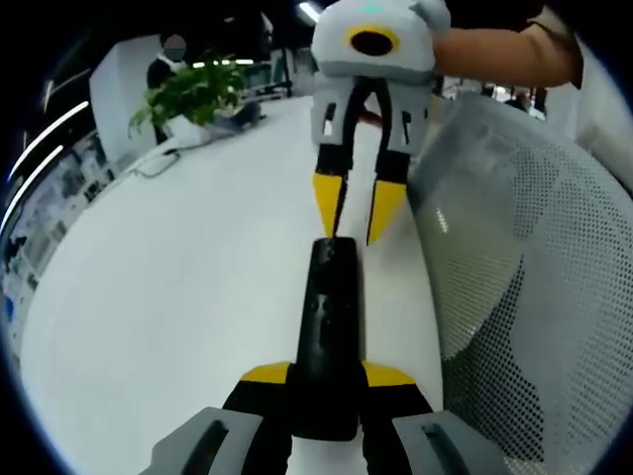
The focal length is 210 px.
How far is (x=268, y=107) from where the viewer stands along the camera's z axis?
3.215 feet

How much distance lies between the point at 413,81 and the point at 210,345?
25.1 cm

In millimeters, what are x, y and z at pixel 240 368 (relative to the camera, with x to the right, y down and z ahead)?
(-56, 91, 125)

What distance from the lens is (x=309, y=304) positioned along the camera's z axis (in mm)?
132

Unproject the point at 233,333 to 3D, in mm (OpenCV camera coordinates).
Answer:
(-66, 73, 146)

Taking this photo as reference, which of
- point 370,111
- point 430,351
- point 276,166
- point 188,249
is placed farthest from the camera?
point 276,166

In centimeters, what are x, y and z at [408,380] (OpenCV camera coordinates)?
(4.0, 6.3, 7.2)

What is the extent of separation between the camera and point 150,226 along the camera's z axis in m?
0.269

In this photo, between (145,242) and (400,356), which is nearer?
(400,356)

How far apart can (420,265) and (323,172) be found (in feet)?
0.378

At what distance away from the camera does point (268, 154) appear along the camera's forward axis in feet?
1.318

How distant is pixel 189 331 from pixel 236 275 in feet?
0.228

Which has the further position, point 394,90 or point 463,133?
point 463,133

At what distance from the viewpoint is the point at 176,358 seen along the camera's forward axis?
127 mm

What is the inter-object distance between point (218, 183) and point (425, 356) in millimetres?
370

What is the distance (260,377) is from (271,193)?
0.239 m

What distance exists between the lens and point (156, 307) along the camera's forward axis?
0.163 m

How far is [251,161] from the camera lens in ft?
1.259

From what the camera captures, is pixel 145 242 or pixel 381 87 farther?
pixel 145 242

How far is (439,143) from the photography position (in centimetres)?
21.2

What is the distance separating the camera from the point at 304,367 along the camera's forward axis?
102 millimetres

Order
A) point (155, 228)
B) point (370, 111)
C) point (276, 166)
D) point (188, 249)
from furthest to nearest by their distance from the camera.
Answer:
point (276, 166) > point (155, 228) > point (188, 249) > point (370, 111)

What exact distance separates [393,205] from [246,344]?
5.77 inches
